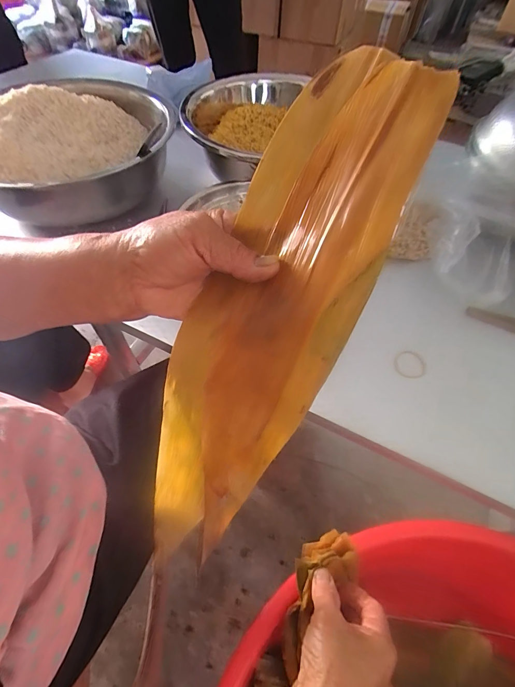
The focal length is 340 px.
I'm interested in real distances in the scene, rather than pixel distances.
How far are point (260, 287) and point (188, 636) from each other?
0.816 metres

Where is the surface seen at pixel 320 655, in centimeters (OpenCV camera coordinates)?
(4.7, 23.5, 25.3)

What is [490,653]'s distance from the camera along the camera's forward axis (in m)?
0.431

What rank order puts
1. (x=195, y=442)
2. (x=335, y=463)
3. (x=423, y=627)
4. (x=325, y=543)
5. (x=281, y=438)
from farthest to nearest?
(x=335, y=463) > (x=423, y=627) > (x=325, y=543) > (x=195, y=442) > (x=281, y=438)

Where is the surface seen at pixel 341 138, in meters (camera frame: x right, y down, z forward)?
(0.047, -0.115, 0.189)

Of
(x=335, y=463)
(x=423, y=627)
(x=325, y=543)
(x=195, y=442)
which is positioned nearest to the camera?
(x=195, y=442)

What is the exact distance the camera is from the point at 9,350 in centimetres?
76.9

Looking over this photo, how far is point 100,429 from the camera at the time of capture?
38.0 centimetres

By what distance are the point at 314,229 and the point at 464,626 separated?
1.861 feet

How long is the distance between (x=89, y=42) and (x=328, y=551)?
2666mm

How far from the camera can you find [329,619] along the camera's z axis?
0.273m

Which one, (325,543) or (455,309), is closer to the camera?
(325,543)

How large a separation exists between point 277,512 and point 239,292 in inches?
29.82

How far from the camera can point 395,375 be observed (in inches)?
20.99

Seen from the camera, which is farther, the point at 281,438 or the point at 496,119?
the point at 496,119

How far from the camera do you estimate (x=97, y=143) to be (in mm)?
627

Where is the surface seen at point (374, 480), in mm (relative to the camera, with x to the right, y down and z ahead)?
(298, 347, 853)

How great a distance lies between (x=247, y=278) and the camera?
0.669ft

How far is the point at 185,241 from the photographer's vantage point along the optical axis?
7.50 inches

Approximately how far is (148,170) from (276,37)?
164.6 cm

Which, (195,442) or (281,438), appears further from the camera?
(195,442)

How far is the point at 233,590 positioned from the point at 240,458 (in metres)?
0.675

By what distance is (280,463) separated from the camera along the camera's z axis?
0.888 meters
